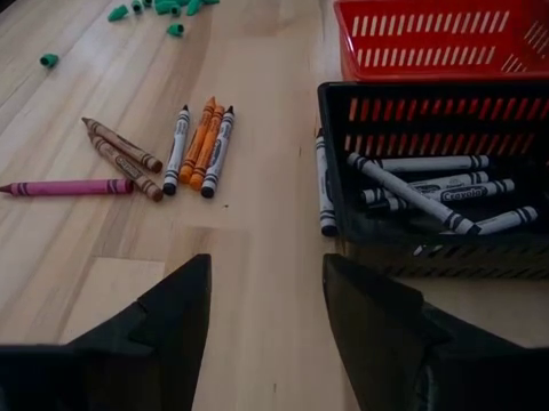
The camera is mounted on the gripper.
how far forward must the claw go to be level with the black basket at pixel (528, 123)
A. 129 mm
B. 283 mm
A. 129 mm
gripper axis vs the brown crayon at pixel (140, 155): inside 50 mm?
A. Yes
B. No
B. No
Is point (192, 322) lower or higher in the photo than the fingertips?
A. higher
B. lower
B. lower
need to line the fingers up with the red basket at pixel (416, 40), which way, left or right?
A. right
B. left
A. right
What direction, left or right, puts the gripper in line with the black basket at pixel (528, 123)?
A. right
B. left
A. right
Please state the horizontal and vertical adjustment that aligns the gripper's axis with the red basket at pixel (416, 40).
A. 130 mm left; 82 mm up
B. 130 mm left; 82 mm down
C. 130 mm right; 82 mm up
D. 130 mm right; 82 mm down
C. 130 mm right; 82 mm up
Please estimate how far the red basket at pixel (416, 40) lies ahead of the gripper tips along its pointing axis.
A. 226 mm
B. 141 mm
A. 226 mm
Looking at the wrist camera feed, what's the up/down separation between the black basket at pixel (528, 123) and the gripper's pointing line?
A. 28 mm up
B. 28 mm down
A. 28 mm up
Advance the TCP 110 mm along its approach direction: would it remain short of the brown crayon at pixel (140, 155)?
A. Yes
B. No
A. Yes
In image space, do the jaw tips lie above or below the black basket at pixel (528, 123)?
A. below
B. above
A. below
